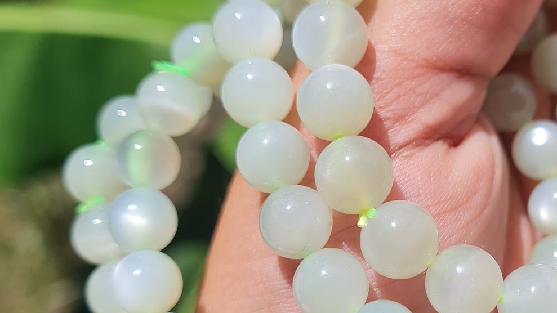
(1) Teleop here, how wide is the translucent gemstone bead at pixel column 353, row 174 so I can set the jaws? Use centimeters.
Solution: 1.0
